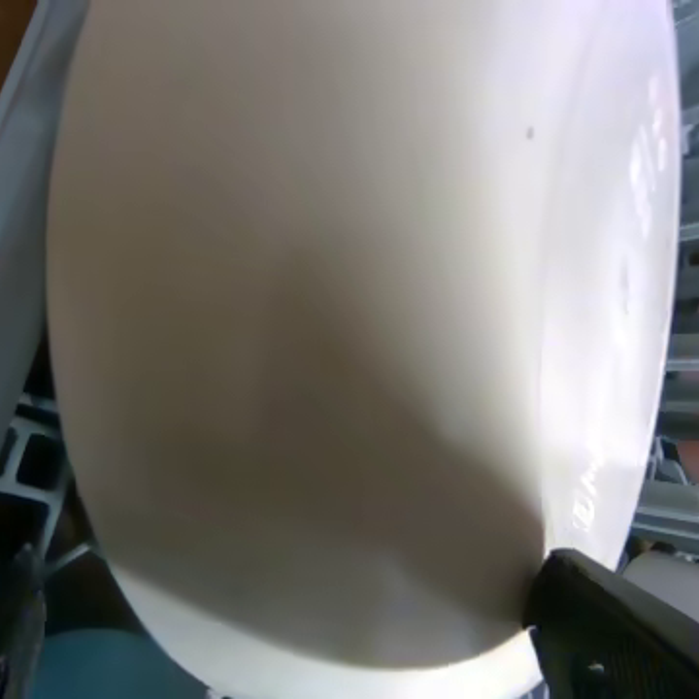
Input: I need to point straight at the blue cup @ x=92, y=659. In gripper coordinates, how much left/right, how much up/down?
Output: left by 5.1 cm, down by 7.0 cm
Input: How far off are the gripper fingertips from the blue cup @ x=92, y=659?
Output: 9.6 cm
